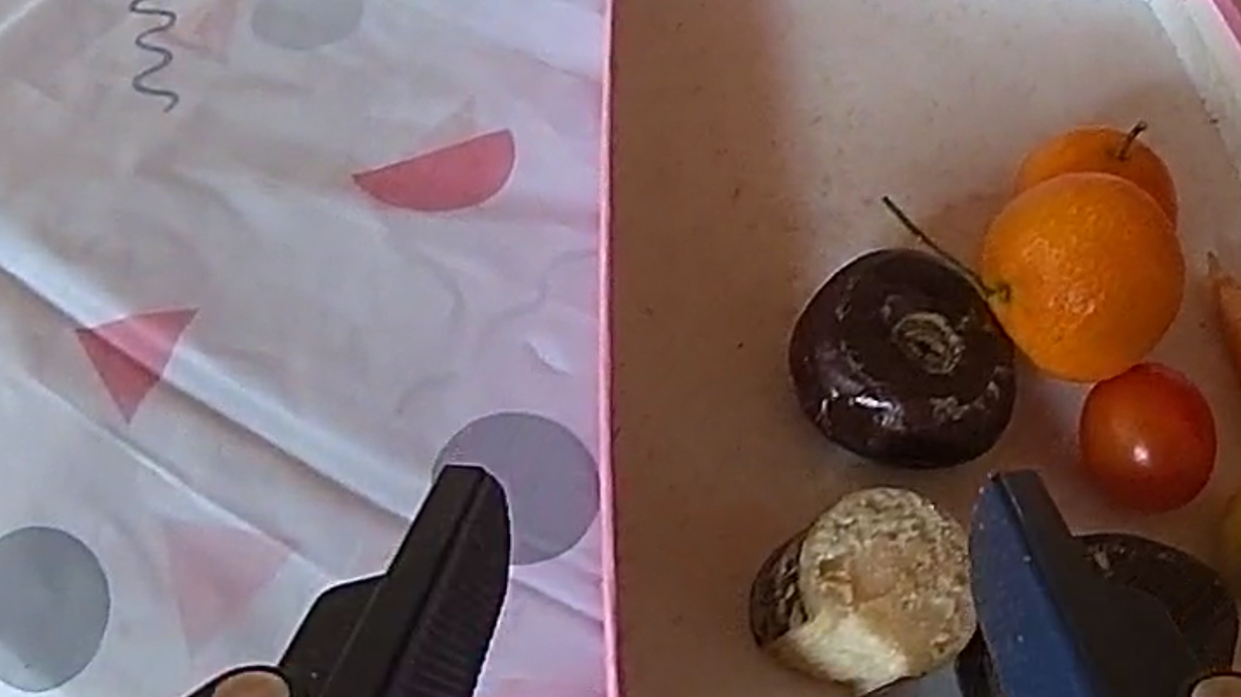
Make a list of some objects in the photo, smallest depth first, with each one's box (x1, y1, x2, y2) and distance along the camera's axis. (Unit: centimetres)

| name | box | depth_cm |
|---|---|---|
| orange fruit | [979, 172, 1185, 383] | 19.0 |
| dark purple eggplant piece | [788, 248, 1017, 466] | 19.5 |
| red tomato | [1078, 362, 1218, 513] | 19.6 |
| orange fruit | [1014, 123, 1179, 224] | 22.8 |

